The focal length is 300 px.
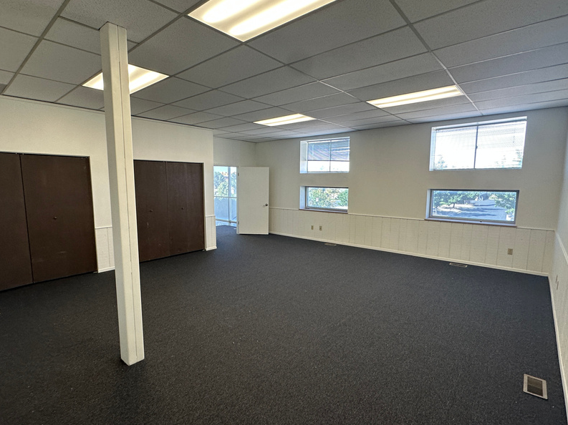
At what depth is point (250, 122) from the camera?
5656 mm

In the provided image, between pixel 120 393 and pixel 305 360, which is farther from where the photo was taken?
pixel 305 360

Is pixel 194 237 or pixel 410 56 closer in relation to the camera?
pixel 410 56

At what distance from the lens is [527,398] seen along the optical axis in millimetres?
2084

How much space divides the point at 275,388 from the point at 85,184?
4274 mm

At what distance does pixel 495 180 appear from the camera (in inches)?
198

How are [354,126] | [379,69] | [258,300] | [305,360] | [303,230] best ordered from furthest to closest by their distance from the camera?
[303,230] > [354,126] > [258,300] > [379,69] > [305,360]

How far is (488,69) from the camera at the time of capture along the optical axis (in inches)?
116

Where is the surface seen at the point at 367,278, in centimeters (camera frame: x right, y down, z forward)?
(127, 102, 455)

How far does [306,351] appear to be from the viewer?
102 inches

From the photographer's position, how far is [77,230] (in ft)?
14.8

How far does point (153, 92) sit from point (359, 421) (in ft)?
12.9

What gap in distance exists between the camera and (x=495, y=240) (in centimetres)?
508

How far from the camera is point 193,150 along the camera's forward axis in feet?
19.8

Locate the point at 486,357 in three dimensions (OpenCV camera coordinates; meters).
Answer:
(1.72, 1.24, 2.55)

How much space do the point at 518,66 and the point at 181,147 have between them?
17.0ft

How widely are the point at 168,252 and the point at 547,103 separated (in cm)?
654

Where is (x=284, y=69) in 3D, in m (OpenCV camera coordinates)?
(0.00, -1.39, 2.92)

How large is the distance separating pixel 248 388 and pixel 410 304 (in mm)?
2329

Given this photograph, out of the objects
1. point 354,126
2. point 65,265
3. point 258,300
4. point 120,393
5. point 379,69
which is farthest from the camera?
point 354,126

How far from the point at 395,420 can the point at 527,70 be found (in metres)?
3.33

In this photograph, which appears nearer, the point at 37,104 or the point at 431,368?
the point at 431,368

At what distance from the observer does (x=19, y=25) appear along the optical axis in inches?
81.0
